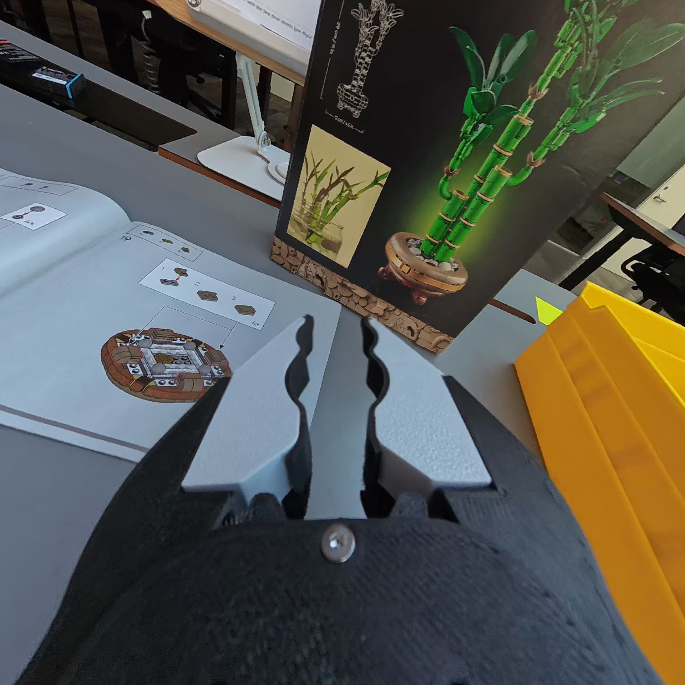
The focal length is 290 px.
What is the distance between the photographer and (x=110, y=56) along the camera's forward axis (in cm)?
175.3

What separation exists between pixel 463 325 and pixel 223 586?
244 mm

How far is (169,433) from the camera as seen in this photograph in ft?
0.246

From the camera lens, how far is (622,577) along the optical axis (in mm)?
162

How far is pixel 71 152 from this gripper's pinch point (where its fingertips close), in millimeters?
338

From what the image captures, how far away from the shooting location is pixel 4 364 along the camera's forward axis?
148mm

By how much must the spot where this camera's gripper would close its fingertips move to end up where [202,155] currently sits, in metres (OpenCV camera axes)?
(-0.175, -0.221, 0.208)

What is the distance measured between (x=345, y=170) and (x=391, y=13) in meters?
0.079

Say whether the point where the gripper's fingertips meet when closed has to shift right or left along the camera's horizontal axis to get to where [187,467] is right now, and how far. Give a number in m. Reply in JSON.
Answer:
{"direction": "left", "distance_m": 0.034}

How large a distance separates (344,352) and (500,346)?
20.1 centimetres

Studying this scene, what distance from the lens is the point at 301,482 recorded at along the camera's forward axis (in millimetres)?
78

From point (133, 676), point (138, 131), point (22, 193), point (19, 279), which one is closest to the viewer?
point (133, 676)

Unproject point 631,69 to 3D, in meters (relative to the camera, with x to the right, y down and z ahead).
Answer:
(0.138, -0.131, 0.138)

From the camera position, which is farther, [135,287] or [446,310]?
[446,310]

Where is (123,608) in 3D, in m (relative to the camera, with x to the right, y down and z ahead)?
(-0.033, 0.040, 0.043)

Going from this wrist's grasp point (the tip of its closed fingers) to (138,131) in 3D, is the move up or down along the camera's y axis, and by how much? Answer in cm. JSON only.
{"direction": "up", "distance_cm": 24.5}

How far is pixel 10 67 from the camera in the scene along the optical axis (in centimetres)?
33.1

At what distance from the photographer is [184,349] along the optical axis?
0.621ft

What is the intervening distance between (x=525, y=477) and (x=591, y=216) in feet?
17.603

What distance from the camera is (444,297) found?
0.239 metres

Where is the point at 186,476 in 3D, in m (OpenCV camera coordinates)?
(-0.035, 0.030, 0.065)

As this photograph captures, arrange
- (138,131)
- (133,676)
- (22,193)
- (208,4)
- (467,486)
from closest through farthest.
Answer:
(133,676) → (467,486) → (22,193) → (208,4) → (138,131)

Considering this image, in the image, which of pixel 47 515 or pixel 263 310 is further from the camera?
pixel 263 310

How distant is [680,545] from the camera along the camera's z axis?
0.144 meters

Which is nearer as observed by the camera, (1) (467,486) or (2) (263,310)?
(1) (467,486)

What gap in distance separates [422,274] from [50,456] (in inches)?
9.75

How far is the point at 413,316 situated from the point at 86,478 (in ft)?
0.780
